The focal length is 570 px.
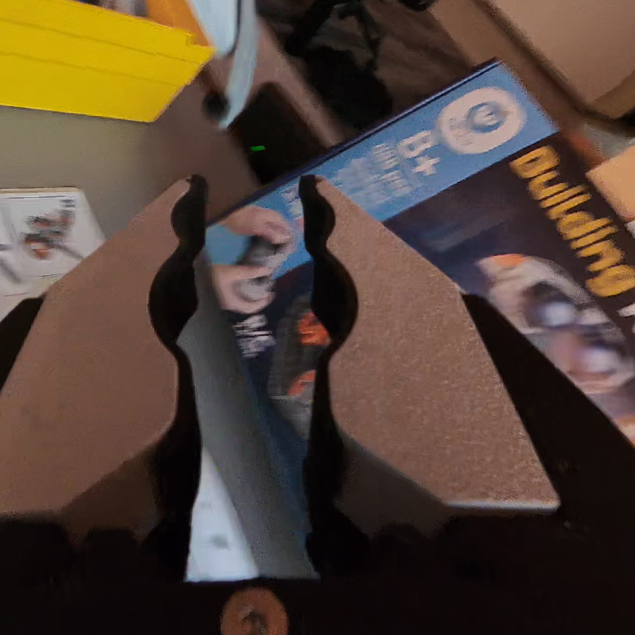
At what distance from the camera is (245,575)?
0.31 metres

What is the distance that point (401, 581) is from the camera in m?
0.06

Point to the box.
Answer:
(467, 285)

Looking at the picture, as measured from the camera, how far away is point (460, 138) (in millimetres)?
337

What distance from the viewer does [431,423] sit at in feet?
0.25

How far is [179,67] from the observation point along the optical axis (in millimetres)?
398

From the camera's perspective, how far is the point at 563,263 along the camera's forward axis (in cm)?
30.4

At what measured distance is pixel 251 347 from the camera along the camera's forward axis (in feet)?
1.14
